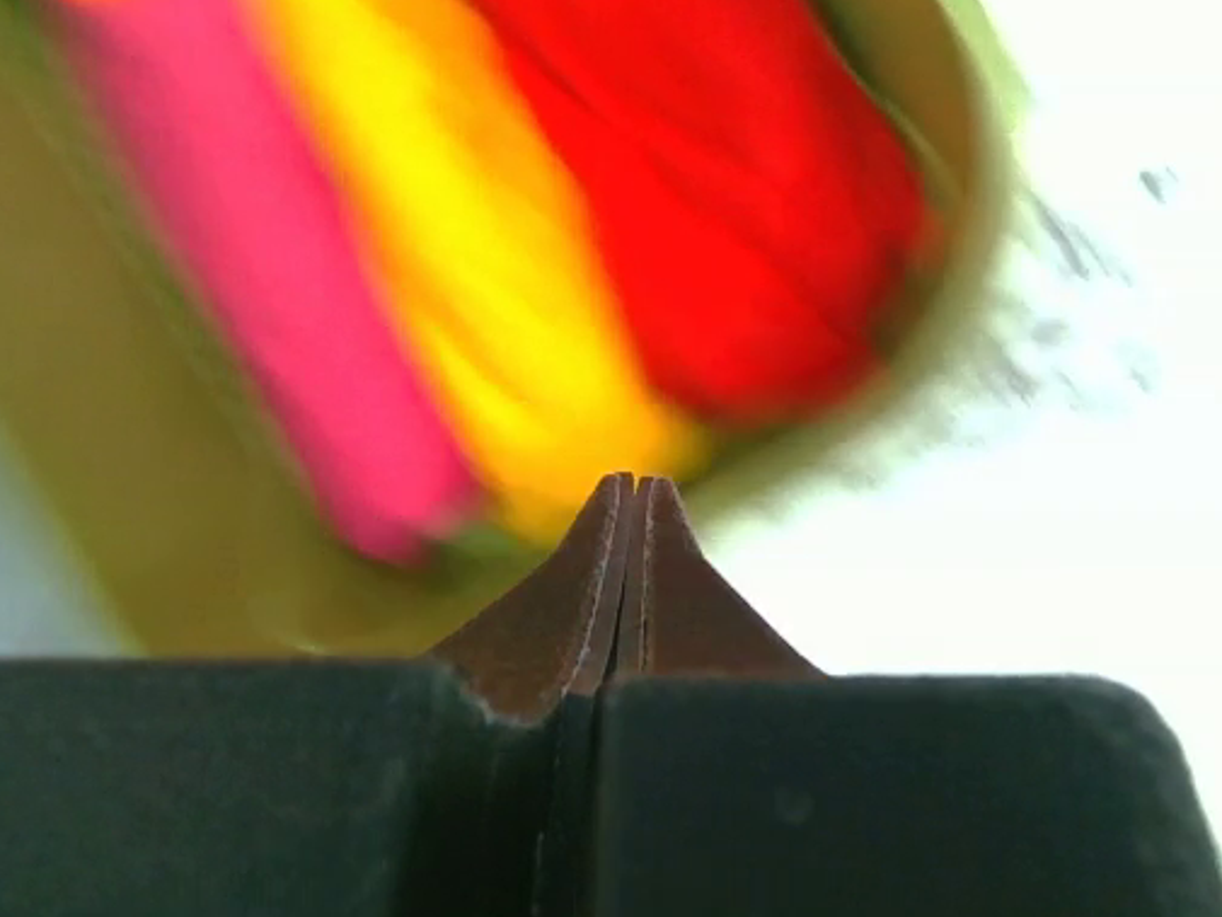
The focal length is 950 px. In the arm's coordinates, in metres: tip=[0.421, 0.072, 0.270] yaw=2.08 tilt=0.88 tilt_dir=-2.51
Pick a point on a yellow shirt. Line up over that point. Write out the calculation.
Yellow shirt: pixel (465, 209)
Going straight down, the gripper lands at: (755, 417)
Error right in the picture ≈ -0.087 m
Error up in the picture ≈ 0.074 m
Picture right, in the arm's axes = (cos(yaw), sin(yaw)) = (cos(2.08), sin(2.08)) = (-0.487, 0.873)
Picture up, in the arm's axes = (-sin(yaw), cos(yaw)) = (-0.873, -0.487)
Move = error right · picture right + error up · picture up = -0.087 · (-0.487, 0.873) + 0.074 · (-0.873, -0.487) = (-0.022, -0.112) m
New position = tip + move = (0.421, 0.072) + (-0.022, -0.112) = (0.399, -0.040) m
Length of the move = √((-0.022)² + (-0.112)²) = 0.114 m
Lined up to begin with (within 0.02 m)? 0.114 ≥ 0.02, so no
